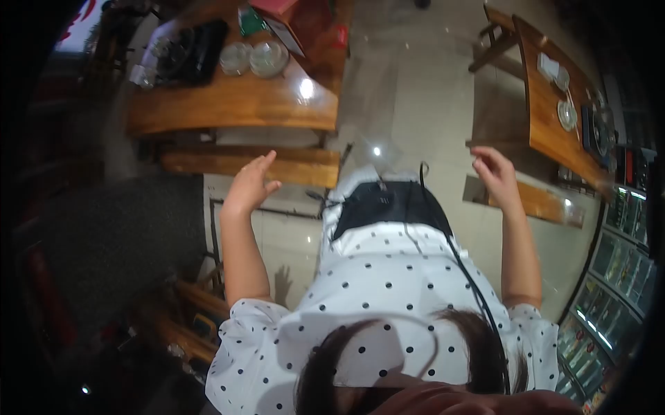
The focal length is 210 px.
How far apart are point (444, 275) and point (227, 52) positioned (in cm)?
87.3

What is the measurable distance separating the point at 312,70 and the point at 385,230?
21.13 inches

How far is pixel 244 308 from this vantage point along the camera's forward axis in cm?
29.3

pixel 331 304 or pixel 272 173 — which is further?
pixel 272 173

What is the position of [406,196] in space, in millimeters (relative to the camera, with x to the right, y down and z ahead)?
(122, -27, 360)

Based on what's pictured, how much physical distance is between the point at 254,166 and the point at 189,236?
1.572m

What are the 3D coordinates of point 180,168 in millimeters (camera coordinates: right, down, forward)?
(-970, -271, 1044)

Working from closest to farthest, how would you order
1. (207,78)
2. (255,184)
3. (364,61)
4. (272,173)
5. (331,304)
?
(331,304) → (255,184) → (207,78) → (272,173) → (364,61)

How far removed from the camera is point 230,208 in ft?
1.113

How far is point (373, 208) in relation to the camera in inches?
14.80

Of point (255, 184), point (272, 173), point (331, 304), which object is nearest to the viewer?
point (331, 304)

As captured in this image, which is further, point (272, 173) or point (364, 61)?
point (364, 61)

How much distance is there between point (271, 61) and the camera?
532 millimetres

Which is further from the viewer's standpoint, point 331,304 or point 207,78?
point 207,78

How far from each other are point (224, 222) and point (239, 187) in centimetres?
6.7

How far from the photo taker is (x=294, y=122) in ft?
2.022

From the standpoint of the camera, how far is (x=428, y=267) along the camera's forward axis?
218 mm

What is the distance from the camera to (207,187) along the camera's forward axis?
1522mm

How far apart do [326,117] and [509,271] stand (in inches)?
24.19

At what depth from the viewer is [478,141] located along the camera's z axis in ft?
3.869

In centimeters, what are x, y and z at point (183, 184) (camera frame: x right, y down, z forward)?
(-110.7, -19.5, 123.6)

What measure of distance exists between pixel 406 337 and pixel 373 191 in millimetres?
279

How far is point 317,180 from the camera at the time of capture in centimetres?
96.4
